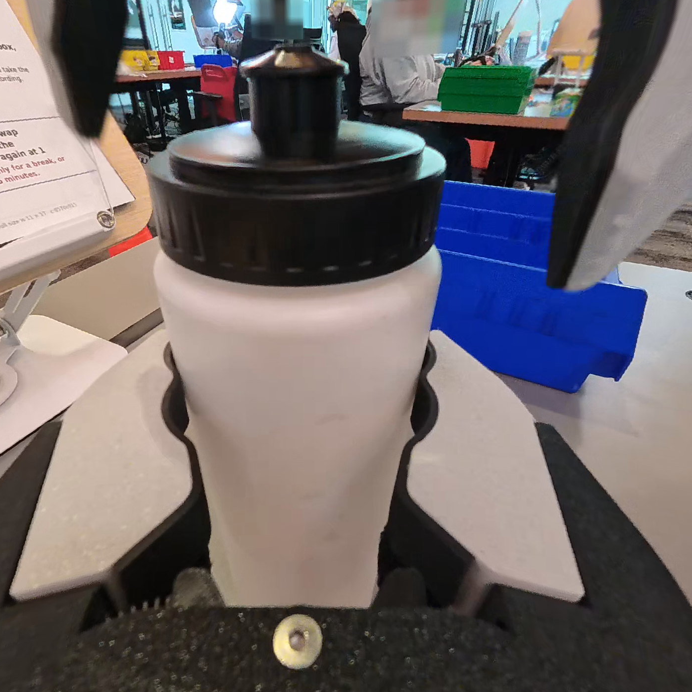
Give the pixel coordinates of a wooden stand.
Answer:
(138, 192)

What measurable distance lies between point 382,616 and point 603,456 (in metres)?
0.302

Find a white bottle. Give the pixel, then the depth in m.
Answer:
(303, 403), 0.087 m

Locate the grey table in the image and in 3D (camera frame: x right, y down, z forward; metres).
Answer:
(679, 403), at (0.262, 0.047, 0.349)

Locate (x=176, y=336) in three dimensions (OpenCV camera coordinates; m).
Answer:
(-0.039, -0.002, 0.088)

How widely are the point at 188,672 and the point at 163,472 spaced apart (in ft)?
0.117

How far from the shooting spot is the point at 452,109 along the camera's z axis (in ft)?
5.075

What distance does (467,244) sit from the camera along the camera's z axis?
1.662ft

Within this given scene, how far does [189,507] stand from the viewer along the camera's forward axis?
0.066 meters

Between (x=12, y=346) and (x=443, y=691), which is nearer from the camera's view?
(x=443, y=691)

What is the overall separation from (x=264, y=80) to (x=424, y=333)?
0.201ft

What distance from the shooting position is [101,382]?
0.093 metres

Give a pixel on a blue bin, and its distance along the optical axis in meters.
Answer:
(519, 298), 0.315 meters

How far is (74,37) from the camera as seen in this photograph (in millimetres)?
66

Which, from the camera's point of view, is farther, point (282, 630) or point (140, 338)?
point (140, 338)

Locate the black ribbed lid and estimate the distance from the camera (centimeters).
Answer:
[295, 216], 6.7 centimeters

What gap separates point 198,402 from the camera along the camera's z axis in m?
0.097

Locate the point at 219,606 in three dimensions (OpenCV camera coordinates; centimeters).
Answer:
(-1.8, 3.7, 5.3)

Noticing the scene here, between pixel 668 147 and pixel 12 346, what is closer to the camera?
pixel 668 147

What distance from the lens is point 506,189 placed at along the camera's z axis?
47.0 cm

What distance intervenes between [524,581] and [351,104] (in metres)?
2.296

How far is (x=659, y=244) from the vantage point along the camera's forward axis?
256.8cm
